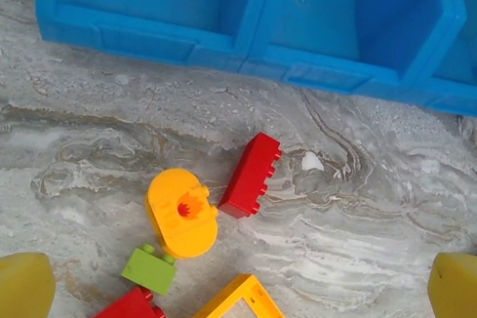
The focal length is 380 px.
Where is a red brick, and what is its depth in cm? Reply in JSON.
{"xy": [249, 175], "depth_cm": 28.9}
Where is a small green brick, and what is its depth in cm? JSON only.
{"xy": [148, 268], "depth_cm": 24.7}
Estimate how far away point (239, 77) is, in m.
0.352
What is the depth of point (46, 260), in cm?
9.3
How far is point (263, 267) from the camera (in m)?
0.300
